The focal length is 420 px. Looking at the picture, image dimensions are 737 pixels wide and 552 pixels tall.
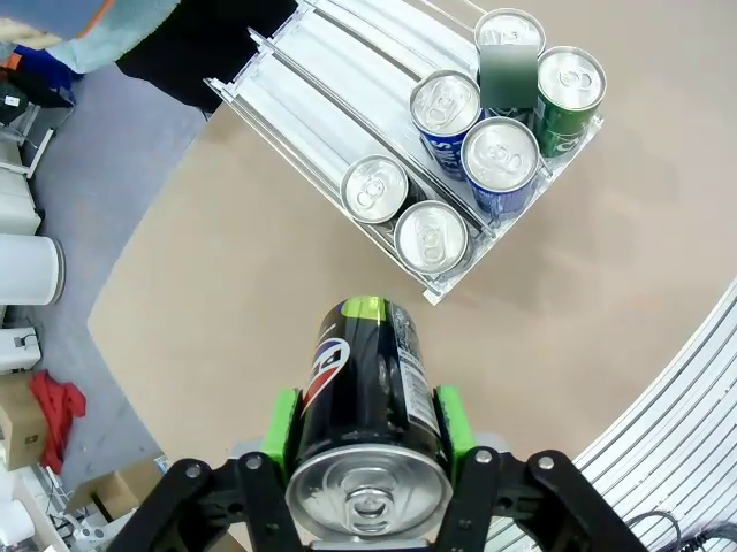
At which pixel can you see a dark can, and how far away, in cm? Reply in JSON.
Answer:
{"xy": [366, 397], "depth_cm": 12.4}

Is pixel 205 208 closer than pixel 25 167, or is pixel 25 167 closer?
pixel 205 208

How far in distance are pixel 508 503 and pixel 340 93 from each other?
438 mm

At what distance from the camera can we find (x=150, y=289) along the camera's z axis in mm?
524

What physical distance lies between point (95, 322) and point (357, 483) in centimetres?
64.3

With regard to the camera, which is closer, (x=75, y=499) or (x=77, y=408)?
(x=75, y=499)

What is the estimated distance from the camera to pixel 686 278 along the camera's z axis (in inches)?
13.04

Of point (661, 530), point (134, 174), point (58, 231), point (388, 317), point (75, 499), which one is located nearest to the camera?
point (388, 317)

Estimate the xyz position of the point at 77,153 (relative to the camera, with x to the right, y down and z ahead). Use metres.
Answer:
(-1.639, -0.698, 1.832)

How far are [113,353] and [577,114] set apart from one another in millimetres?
665

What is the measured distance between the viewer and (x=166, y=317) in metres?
0.514

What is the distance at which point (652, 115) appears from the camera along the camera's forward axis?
338 millimetres

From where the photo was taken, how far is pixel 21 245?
1.558m

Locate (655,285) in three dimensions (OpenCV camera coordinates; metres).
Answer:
(0.282, 0.007, 0.343)

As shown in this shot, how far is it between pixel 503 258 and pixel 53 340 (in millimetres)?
2462

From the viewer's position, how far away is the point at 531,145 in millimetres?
248

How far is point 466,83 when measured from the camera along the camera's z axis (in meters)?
0.260

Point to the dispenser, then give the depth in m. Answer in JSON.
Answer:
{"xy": [323, 58], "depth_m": 0.441}

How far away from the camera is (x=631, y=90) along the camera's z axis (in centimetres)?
34.3
